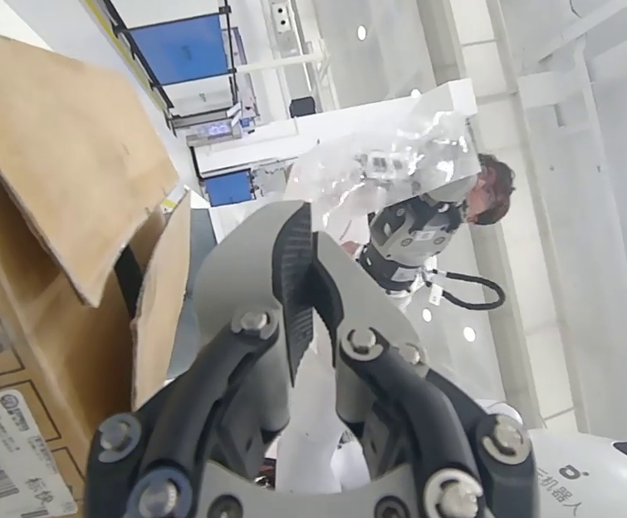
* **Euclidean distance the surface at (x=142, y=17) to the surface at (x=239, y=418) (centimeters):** 427.0
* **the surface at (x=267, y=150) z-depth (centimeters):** 599.4
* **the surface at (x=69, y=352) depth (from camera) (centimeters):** 17.9
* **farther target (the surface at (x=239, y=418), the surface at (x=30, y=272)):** surface at (x=30, y=272)
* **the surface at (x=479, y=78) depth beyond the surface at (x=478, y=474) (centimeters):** 481.2
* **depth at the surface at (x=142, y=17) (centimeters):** 339.2
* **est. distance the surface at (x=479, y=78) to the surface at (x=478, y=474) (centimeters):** 573.3
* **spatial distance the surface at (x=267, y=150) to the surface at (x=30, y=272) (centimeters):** 609.6
